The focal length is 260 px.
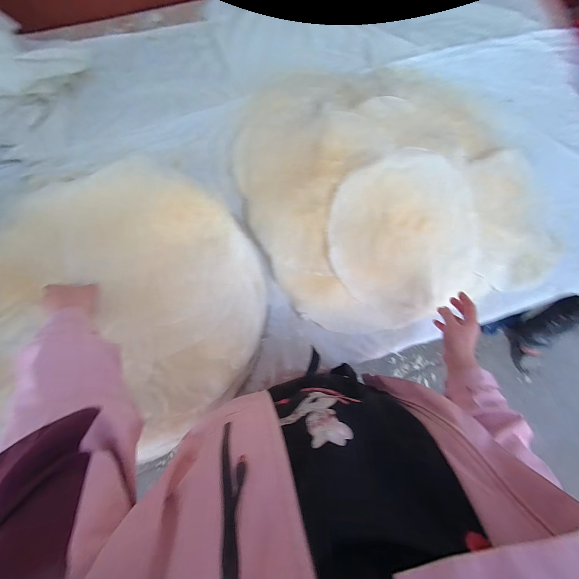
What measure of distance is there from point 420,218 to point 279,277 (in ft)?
1.136

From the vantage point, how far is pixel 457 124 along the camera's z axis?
2.141ft

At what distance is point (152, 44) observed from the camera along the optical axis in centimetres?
66.9

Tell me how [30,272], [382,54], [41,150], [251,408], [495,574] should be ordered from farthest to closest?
[382,54], [41,150], [30,272], [251,408], [495,574]

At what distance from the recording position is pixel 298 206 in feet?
1.955

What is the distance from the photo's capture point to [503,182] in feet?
2.093

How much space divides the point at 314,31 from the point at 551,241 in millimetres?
813

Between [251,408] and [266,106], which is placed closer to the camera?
[251,408]

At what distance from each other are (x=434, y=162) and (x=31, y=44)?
0.883 meters

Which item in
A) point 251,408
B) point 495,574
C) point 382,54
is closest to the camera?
point 495,574

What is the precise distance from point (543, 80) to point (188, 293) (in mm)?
1104

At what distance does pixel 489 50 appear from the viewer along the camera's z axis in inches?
28.31

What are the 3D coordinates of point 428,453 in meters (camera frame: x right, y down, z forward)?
(0.124, 0.146, 0.233)

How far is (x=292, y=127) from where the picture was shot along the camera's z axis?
621 mm

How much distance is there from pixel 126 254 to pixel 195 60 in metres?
0.555

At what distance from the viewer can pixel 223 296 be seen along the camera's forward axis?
0.561 meters

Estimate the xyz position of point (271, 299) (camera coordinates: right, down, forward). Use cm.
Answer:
(-4.2, 2.4, 60.1)

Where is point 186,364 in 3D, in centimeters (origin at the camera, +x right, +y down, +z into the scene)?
(-21.0, 15.4, 53.3)

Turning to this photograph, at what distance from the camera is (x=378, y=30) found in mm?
702

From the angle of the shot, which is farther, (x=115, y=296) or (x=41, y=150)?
(x=41, y=150)

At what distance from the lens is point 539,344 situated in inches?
54.09

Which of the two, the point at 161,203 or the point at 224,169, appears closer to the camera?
the point at 161,203

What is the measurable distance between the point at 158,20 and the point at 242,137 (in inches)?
15.54
